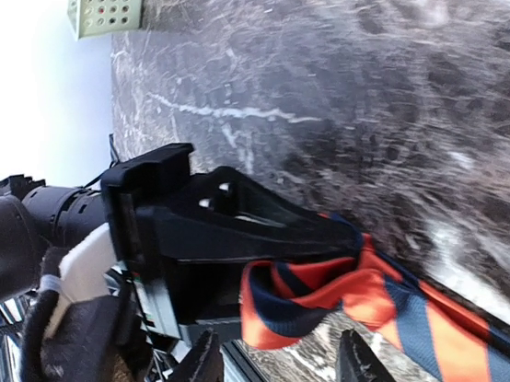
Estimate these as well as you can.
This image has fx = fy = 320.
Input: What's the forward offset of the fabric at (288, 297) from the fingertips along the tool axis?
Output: Approx. 0.9 in.
